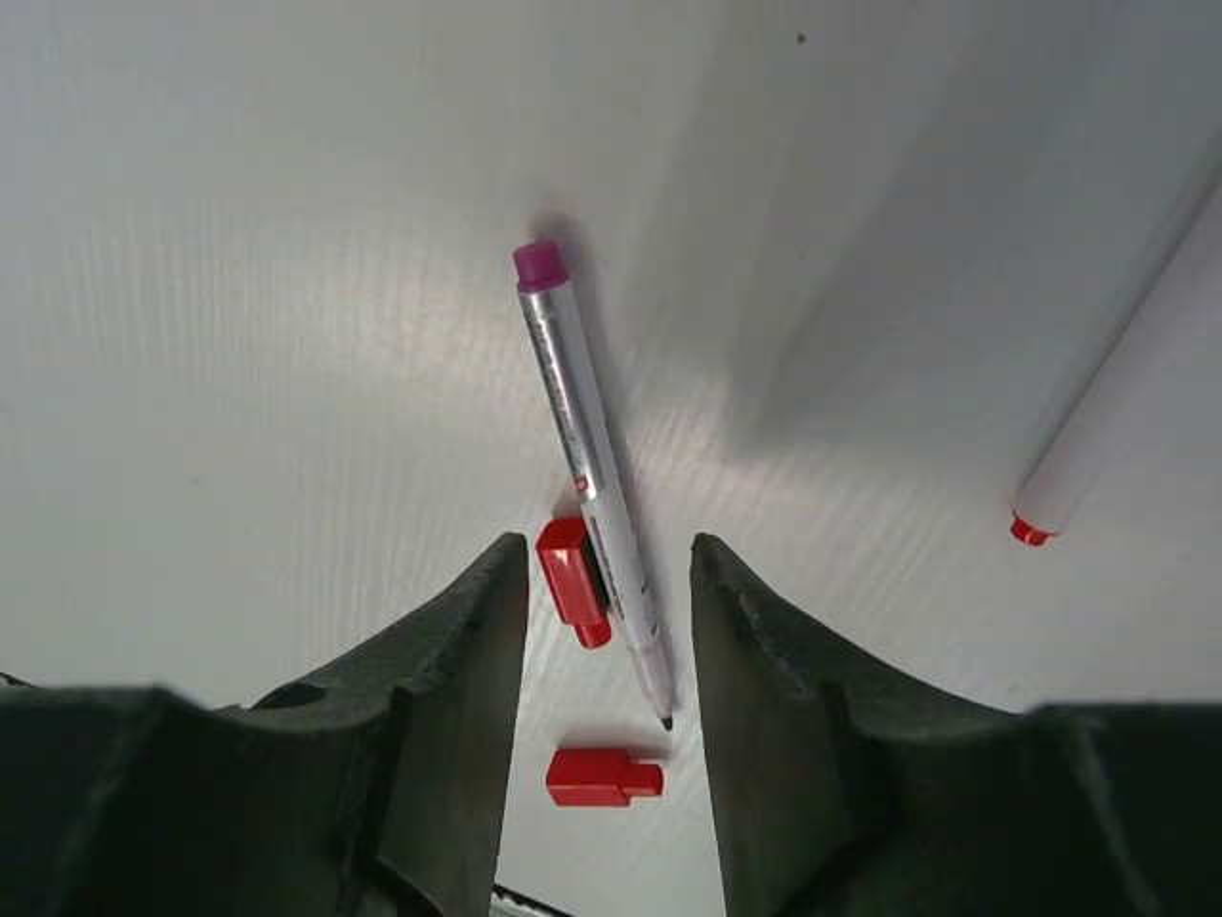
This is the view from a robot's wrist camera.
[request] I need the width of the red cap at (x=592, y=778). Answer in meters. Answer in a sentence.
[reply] The span of the red cap at (x=592, y=778) from edge to edge is 0.016 m.
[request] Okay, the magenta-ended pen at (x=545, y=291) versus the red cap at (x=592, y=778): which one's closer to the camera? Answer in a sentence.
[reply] Out of the magenta-ended pen at (x=545, y=291) and the red cap at (x=592, y=778), closest to the camera is the magenta-ended pen.
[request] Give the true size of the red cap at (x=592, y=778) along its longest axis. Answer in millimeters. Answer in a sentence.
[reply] The length of the red cap at (x=592, y=778) is about 36 mm.
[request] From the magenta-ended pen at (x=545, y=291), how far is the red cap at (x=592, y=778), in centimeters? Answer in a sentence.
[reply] Measured point to point, the magenta-ended pen at (x=545, y=291) and the red cap at (x=592, y=778) are 14.8 cm apart.
